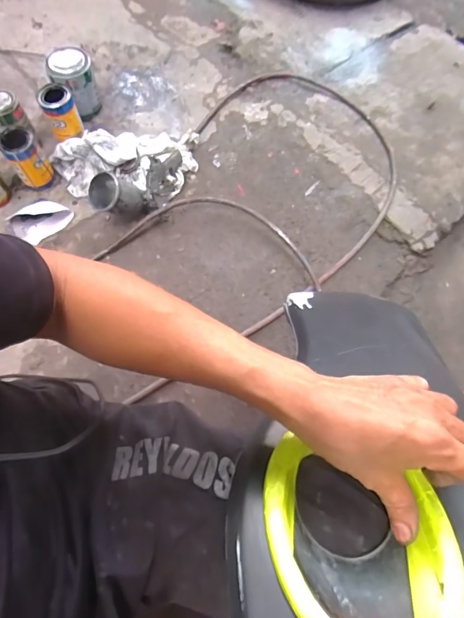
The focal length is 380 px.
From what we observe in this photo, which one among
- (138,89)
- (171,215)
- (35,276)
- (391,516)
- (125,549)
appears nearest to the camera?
(35,276)

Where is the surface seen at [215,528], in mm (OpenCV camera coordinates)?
(-15, 187, 343)

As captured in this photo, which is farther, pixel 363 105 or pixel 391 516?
pixel 363 105

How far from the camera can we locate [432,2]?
122.2cm

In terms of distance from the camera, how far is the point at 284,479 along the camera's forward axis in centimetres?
32.8

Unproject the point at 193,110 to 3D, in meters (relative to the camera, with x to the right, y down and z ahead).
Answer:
(-0.102, -0.520, 0.932)

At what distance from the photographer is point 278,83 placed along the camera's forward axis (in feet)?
3.178

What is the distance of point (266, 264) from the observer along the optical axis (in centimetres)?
84.4

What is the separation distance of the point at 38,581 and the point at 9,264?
0.237 m

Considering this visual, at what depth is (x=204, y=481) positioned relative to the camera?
14.19 inches

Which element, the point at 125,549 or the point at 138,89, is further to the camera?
the point at 138,89

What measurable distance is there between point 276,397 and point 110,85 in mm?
989

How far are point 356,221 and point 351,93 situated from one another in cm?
40.8

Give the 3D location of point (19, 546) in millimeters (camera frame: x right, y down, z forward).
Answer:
(-151, 166, 277)

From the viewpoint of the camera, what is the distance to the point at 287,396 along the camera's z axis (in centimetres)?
29.8

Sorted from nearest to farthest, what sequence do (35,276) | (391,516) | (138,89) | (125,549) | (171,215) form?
1. (35,276)
2. (391,516)
3. (125,549)
4. (171,215)
5. (138,89)

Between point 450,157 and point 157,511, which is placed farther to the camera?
point 450,157

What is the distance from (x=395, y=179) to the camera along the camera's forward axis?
0.924 meters

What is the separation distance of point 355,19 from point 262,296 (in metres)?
0.971

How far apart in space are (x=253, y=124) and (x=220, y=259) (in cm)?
38.8

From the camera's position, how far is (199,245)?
85.5 cm

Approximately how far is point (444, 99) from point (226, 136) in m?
0.624

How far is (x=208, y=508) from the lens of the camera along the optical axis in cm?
35.0
